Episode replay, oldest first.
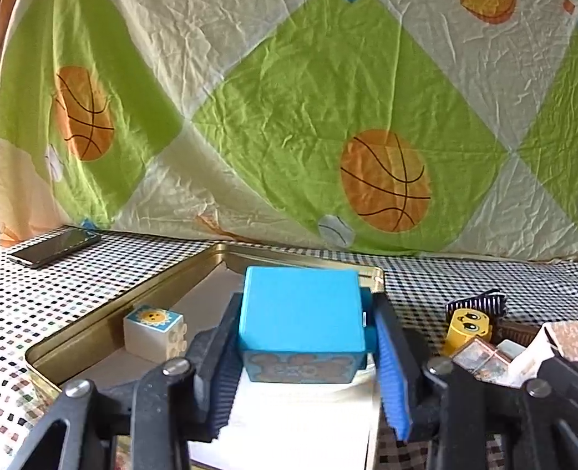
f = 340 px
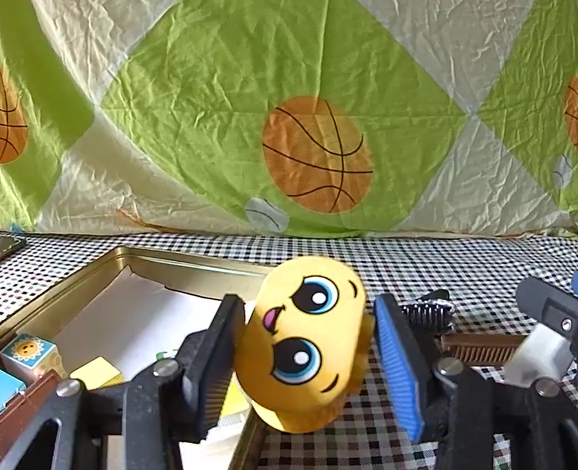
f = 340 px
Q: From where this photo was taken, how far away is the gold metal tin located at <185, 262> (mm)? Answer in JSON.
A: {"answer_mm": 325}
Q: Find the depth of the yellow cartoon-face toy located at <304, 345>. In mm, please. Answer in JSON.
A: {"answer_mm": 105}
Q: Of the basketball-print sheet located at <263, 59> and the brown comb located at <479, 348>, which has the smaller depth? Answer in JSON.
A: {"answer": "brown comb"}
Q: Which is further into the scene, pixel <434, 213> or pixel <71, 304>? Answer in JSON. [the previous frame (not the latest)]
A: {"answer": "pixel <434, 213>"}
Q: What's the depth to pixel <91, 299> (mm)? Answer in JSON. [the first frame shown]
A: {"answer_mm": 316}
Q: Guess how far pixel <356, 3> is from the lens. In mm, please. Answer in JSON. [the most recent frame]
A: {"answer_mm": 373}
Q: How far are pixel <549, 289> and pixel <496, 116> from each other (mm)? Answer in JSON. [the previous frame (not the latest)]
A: {"answer_mm": 310}
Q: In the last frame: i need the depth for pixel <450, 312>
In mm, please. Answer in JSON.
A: {"answer_mm": 245}
